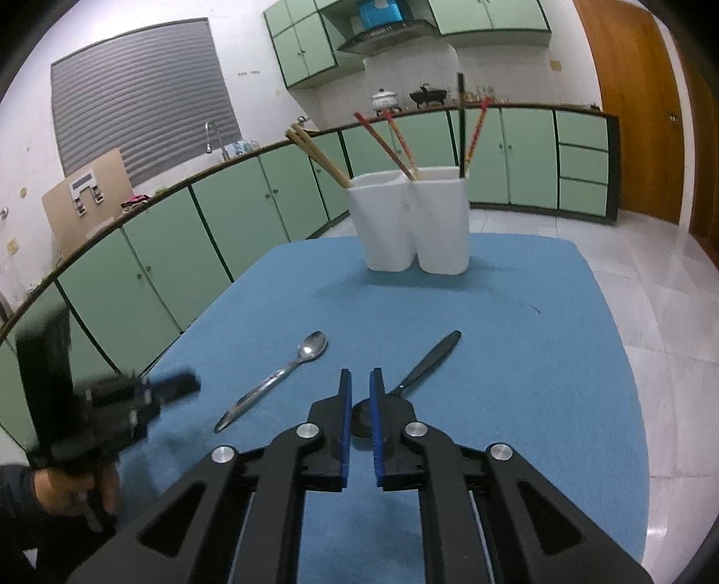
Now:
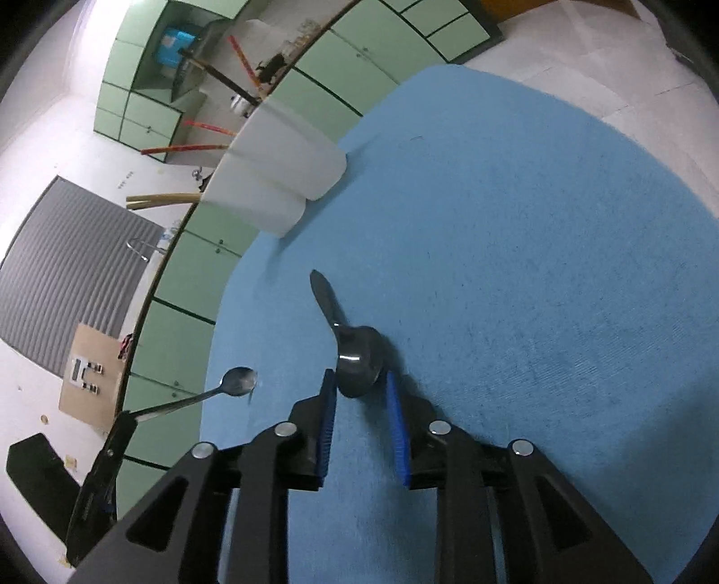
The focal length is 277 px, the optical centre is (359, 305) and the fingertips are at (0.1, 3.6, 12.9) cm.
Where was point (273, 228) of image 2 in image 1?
[375, 260]
